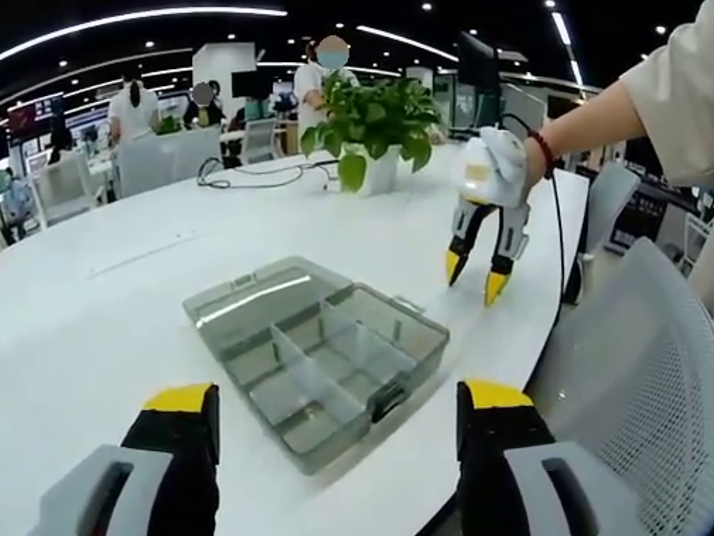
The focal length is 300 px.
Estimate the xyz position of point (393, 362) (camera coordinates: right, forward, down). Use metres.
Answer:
(0.029, 0.223, 0.074)

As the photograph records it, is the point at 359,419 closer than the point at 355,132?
Yes

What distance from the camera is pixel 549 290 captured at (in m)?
0.37

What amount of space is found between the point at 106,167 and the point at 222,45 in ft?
13.08

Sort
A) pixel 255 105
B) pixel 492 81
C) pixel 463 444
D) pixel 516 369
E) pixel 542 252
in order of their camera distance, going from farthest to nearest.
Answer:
pixel 255 105 > pixel 492 81 > pixel 542 252 > pixel 516 369 > pixel 463 444

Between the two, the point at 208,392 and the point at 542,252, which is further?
the point at 542,252

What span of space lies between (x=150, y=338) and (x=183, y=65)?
21.111 feet

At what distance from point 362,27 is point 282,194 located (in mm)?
5372

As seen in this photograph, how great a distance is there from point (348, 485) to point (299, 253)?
353 millimetres

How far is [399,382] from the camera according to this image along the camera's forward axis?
0.659ft

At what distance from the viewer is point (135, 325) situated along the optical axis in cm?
29.0

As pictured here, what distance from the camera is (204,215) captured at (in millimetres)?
618

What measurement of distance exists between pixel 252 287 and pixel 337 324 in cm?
12.3

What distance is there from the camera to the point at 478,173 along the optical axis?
0.25 meters

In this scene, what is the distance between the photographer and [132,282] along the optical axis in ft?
1.22

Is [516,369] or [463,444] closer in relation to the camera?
[463,444]

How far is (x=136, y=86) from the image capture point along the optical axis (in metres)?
1.42

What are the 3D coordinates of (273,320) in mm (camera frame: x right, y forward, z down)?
(-80, 277, 51)

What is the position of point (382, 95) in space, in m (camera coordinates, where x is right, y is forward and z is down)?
(0.065, 0.610, -0.399)

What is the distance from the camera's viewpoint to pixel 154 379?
0.23 metres

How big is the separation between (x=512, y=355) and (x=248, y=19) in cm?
574.8

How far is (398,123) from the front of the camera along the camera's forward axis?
0.62 m

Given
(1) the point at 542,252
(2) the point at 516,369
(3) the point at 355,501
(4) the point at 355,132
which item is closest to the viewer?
(3) the point at 355,501
